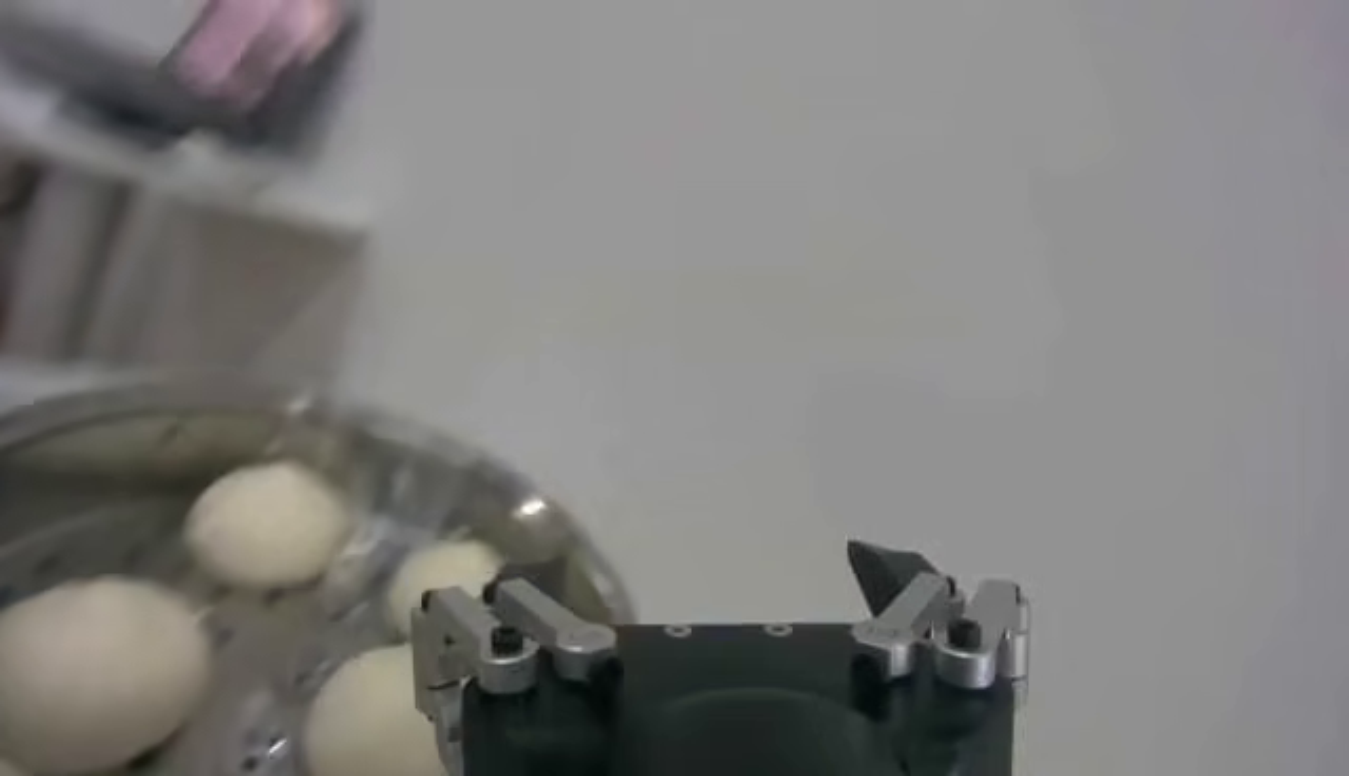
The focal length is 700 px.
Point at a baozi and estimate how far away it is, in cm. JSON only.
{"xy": [264, 524], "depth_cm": 36.9}
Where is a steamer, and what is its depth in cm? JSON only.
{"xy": [490, 496], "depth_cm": 44.4}
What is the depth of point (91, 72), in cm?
83.9
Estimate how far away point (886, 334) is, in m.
0.535
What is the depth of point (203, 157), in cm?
78.8
